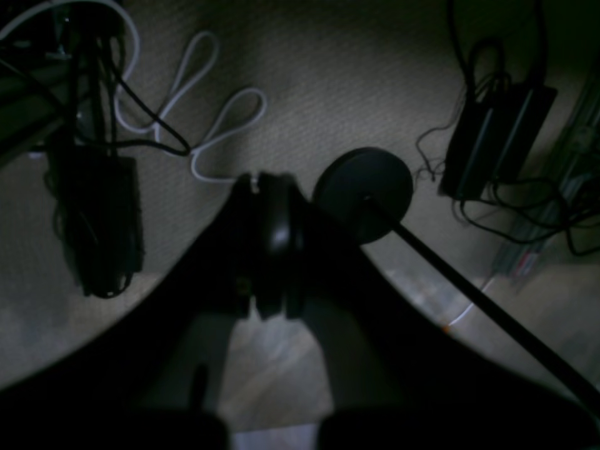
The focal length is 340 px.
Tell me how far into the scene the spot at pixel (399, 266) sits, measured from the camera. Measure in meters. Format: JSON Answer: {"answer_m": 0.884}
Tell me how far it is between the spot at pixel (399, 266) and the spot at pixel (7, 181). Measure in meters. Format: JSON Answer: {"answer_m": 0.825}
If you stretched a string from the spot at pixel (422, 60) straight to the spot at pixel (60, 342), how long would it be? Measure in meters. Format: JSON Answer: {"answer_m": 0.897}
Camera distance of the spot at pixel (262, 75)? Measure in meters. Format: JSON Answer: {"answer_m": 0.543}
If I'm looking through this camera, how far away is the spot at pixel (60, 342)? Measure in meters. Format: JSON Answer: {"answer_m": 0.678}
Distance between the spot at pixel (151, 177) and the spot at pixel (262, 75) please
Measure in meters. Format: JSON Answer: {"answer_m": 0.250}
